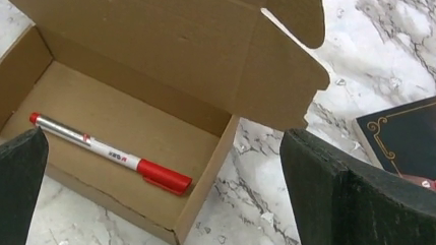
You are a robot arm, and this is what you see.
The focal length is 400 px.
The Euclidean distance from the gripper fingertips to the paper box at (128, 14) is 13 centimetres.
